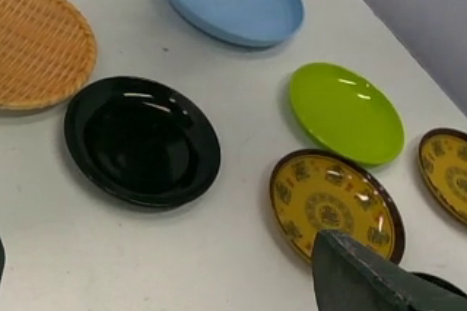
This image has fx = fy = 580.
How much left-right adjustment before the fingers are lined up with the black plate at pixel 137,137? Roughly is fine.
31 millimeters to the left.

How far must the end effector move forward until its tips are level with the black plate at pixel 137,137? Roughly is fine.
289 millimeters.

